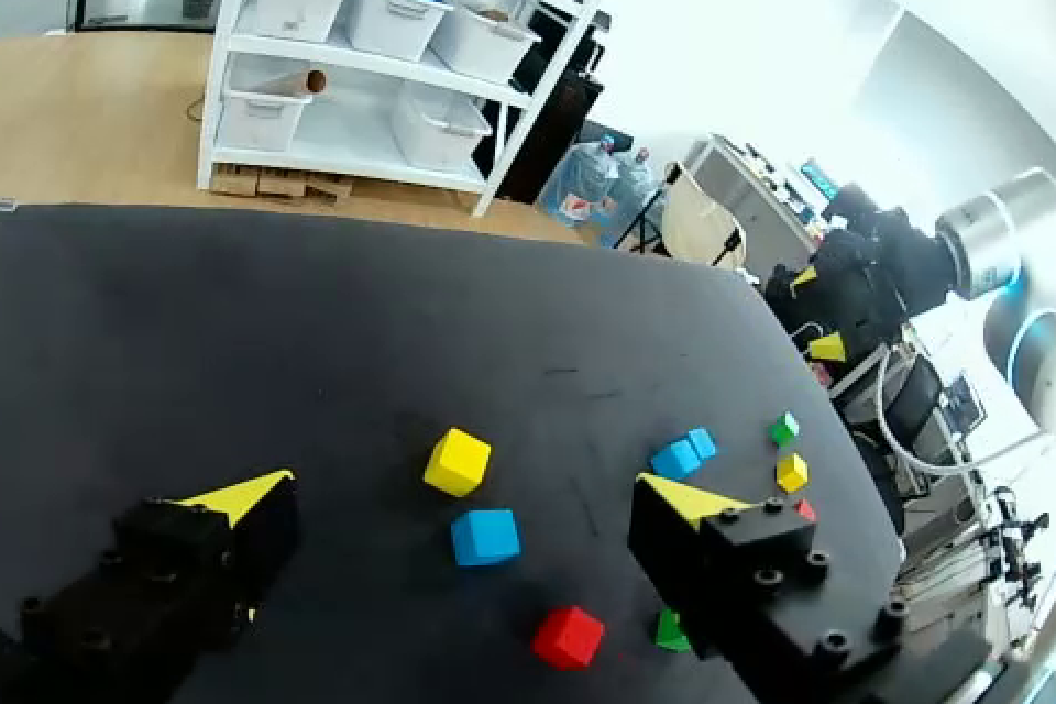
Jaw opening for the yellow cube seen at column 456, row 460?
3.6 centimetres
